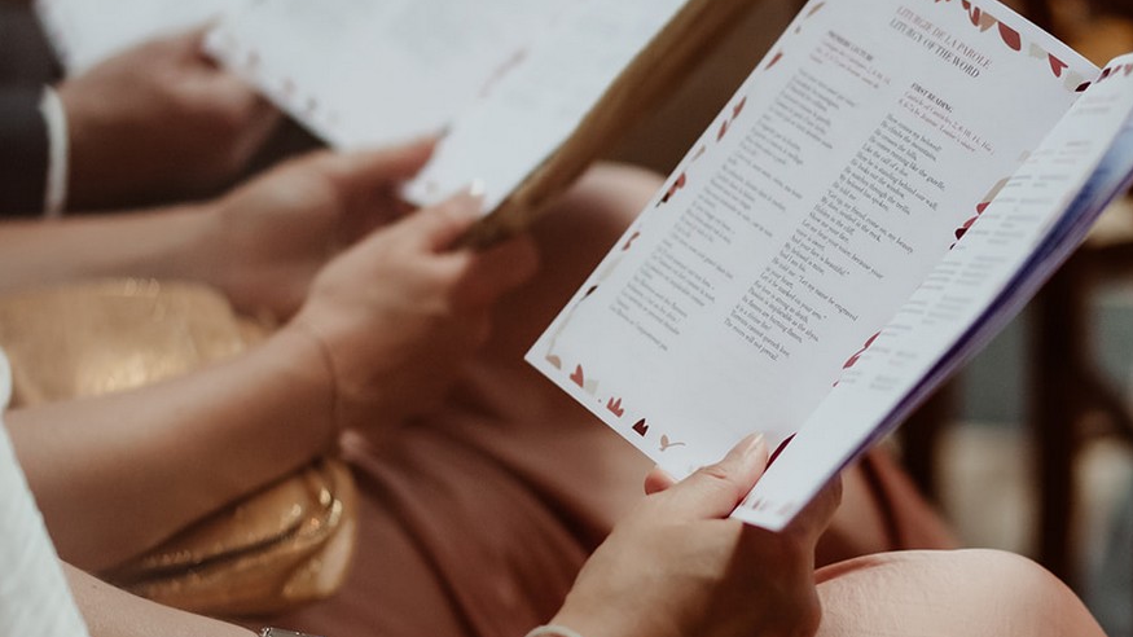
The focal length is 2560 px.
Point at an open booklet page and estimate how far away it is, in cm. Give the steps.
Position in the image: (831, 218)
Endpoints: (616, 427), (1023, 25)
Apparent span = √((1023 - 616)² + (427 - 25)²) = 572 px
Actual span ≈ 19.3 cm
Distance from the camera = focal length · actual span / apparent span = 2560 · 19.3 / 572 = 86.4 cm
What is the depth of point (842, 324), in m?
0.84
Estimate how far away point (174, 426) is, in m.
0.99
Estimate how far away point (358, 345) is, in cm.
108.7
